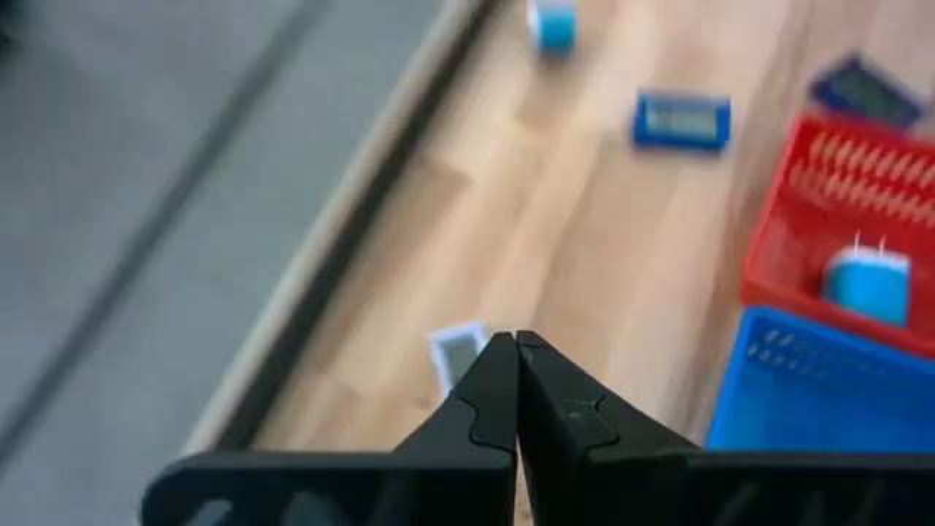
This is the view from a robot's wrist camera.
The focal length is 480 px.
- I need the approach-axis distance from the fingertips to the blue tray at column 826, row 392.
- 127 millimeters forward.
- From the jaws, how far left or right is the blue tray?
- Estimate: 188 millimeters right.
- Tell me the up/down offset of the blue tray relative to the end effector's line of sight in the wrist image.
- Jog 100 millimeters down.
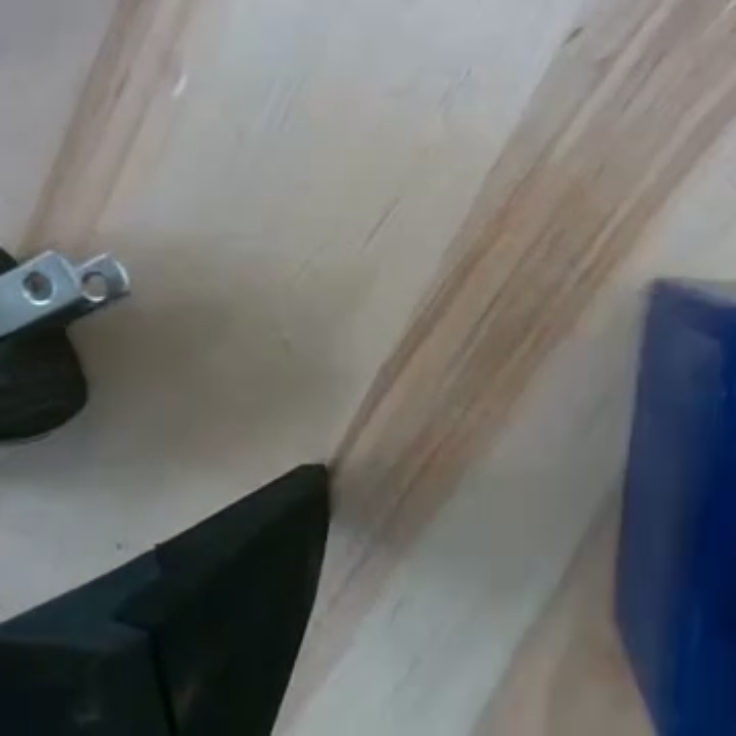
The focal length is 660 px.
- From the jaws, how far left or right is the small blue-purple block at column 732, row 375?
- Estimate: 22 millimeters right.
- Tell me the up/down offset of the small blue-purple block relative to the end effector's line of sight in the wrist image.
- Jog 28 millimeters up.
